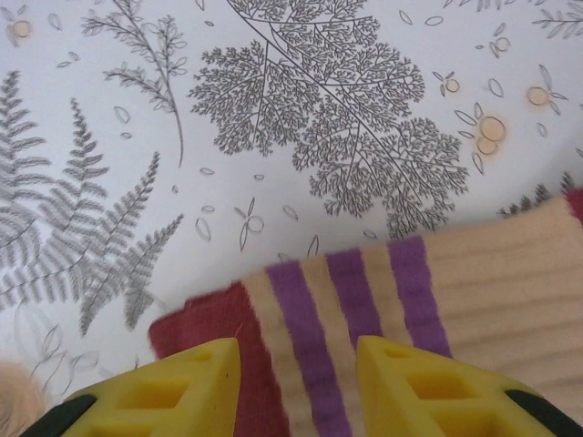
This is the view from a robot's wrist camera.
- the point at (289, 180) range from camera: 14.6 centimeters
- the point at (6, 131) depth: 14.8 centimeters
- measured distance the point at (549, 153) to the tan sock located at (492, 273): 5.8 centimeters
